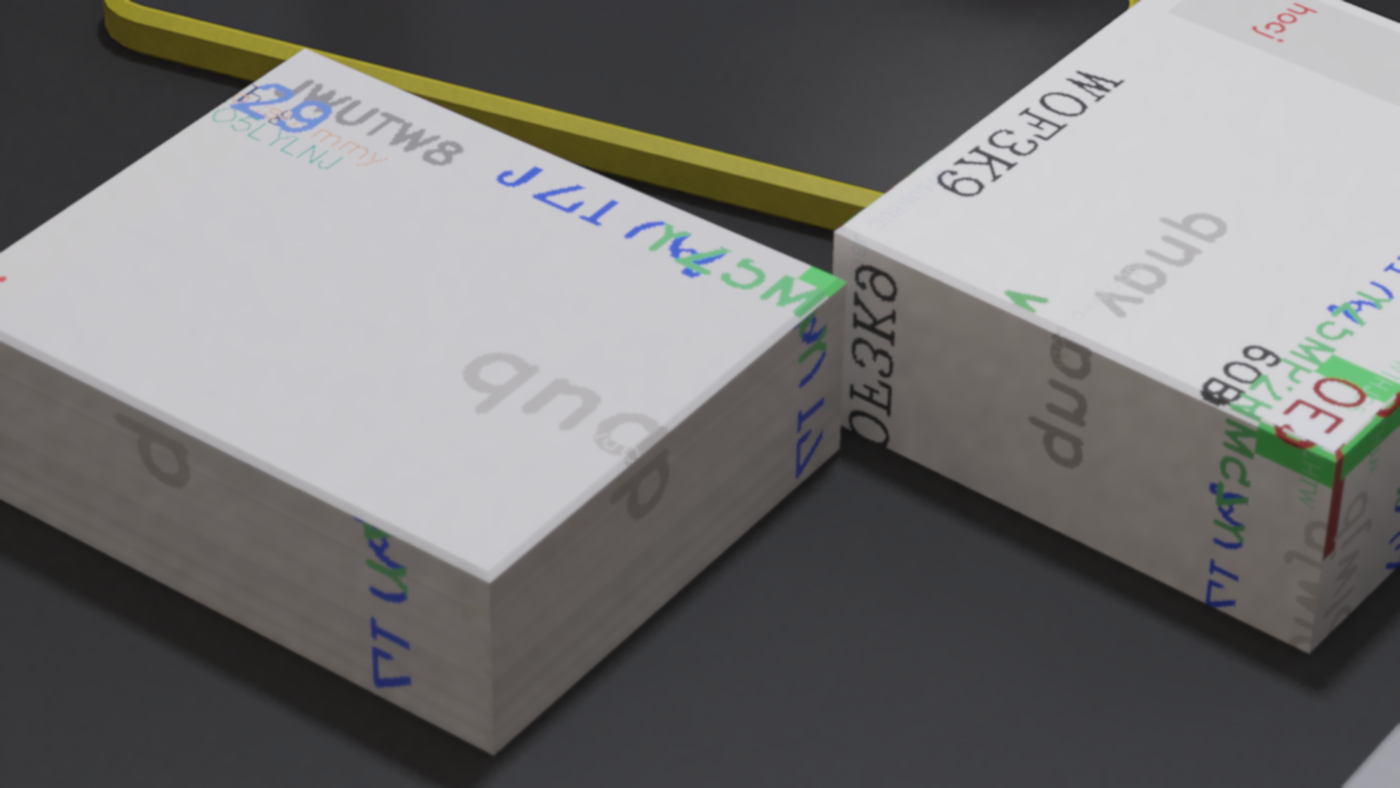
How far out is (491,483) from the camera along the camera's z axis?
0.465 m

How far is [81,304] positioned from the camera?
0.491 meters

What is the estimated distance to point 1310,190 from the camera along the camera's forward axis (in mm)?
508

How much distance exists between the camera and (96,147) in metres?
0.567

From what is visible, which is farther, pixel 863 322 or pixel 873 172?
pixel 873 172

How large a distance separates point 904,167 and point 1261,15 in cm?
5.2

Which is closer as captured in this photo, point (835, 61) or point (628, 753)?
point (628, 753)

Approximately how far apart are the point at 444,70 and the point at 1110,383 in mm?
128

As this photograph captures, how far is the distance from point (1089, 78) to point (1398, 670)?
0.092 metres

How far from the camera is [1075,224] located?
0.502 m

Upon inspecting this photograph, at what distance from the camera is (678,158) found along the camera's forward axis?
55.5 centimetres

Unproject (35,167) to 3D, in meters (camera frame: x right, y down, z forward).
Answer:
(-0.093, -0.032, 0.563)

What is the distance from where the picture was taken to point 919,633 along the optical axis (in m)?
0.488

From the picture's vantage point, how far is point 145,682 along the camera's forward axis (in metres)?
0.479

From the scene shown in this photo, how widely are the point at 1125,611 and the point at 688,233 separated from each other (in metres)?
0.072

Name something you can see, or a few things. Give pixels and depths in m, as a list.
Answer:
- box (407, 390): 0.479 m

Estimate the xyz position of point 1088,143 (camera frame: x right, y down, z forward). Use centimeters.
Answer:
(5.0, -3.2, 51.6)

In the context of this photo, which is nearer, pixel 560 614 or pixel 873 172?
pixel 560 614
